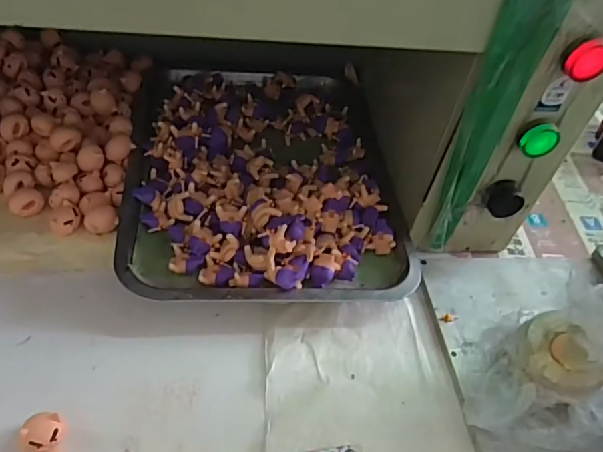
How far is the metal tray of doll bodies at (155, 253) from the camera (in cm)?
54.0
